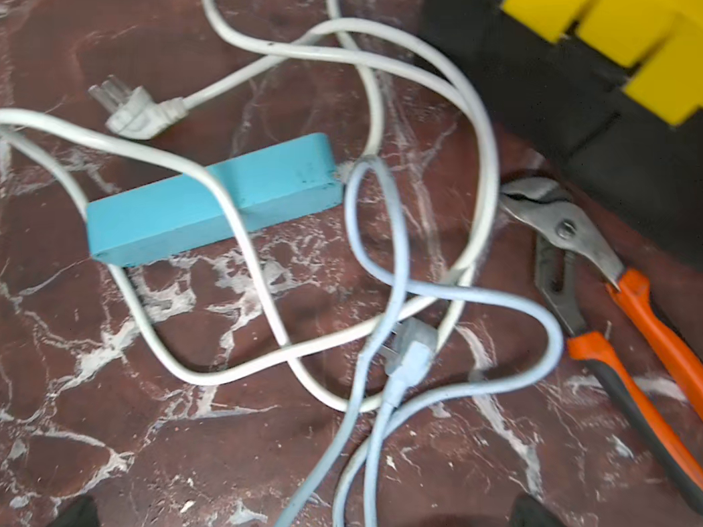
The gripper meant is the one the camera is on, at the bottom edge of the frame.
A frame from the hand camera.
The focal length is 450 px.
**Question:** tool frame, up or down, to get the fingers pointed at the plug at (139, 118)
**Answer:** Up

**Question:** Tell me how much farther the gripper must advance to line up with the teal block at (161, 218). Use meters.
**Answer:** 0.189 meters

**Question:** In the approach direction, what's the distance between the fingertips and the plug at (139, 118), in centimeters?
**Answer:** 25.6 centimeters

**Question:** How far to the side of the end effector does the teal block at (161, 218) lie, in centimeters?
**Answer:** 8.5 centimeters to the left

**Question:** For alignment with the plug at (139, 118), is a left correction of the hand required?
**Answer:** Yes

